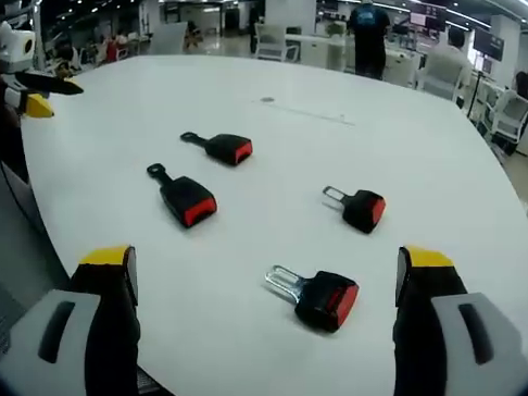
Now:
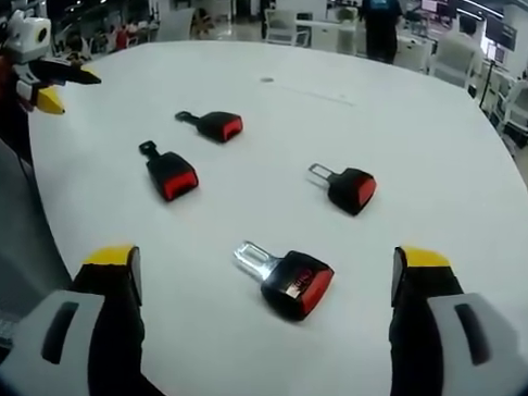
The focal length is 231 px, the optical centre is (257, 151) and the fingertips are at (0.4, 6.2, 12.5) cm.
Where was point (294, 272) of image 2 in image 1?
[327, 290]
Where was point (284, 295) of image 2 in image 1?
[319, 312]
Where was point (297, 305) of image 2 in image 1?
[332, 319]
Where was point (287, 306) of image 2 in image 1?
[320, 321]
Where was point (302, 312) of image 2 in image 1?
[336, 326]
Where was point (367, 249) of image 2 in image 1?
[383, 264]
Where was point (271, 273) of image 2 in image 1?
[303, 293]
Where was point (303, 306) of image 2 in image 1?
[337, 320]
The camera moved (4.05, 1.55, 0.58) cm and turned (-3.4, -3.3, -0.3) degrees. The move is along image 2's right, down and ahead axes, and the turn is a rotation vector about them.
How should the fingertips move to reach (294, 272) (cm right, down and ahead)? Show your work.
Match in image 1: (327, 290)
Lens distortion: too large to triangulate
Estimated depth ≈ 16.8 cm
Right of the camera ≈ 3.0 cm
Down from the camera ≈ 9.9 cm
From the fingertips = (right, down, depth) - fingertips = (3.0, 9.9, 16.8) - (0.4, 6.2, 12.5) = (2.6, 3.7, 4.3) cm
Would closing now pinch that exact spot? no
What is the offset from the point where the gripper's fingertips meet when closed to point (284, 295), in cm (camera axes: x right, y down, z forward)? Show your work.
Match in image 1: (319, 312)
Lens distortion: too large to triangulate
Estimated depth ≈ 15.3 cm
Right of the camera ≈ 2.1 cm
Down from the camera ≈ 11.1 cm
From the fingertips = (right, down, depth) - fingertips = (2.1, 11.1, 15.3) - (0.4, 6.2, 12.5) = (1.7, 4.9, 2.8) cm
Would closing now pinch that exact spot? no
